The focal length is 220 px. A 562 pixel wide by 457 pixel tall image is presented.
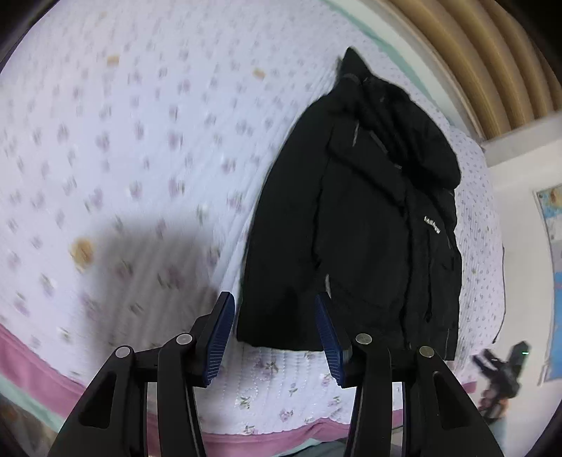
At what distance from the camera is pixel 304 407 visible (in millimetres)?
147

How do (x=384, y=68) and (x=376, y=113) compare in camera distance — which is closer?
(x=376, y=113)

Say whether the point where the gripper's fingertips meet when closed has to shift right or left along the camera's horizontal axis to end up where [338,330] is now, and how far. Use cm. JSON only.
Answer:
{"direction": "right", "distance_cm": 2.6}

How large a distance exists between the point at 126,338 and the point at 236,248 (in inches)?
4.37

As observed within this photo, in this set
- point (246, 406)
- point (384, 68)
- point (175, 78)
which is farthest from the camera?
point (384, 68)

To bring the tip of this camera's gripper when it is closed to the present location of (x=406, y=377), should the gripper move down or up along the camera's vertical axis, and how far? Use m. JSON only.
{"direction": "down", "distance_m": 0.019}

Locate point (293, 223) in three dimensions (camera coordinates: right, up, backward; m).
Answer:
(0.015, 0.013, -0.192)

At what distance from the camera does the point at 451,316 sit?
358 mm

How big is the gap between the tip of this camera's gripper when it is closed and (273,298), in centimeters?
3.5

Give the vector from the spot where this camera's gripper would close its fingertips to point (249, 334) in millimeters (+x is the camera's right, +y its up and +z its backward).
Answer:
(-20, -36, -18)

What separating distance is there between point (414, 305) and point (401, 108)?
36.8 cm

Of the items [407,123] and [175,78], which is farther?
[407,123]

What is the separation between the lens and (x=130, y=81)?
0.149 m

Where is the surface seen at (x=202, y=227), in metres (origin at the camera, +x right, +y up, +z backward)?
(-0.057, 0.008, -0.158)

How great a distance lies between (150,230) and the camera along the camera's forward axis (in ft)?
0.448

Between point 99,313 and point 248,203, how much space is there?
15.0 cm

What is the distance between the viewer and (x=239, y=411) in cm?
12.7

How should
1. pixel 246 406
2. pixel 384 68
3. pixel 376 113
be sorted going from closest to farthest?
pixel 246 406, pixel 376 113, pixel 384 68

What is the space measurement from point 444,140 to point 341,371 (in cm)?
54.6

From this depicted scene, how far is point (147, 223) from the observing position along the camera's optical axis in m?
0.136

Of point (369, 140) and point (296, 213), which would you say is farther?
point (369, 140)

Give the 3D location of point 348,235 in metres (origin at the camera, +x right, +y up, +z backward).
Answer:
(0.077, 0.003, -0.222)

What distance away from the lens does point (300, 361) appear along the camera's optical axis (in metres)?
0.159

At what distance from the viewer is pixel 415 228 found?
32.6cm

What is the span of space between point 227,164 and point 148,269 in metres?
0.112

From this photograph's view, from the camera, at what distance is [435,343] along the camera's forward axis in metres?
0.301

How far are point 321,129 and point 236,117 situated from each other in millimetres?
110
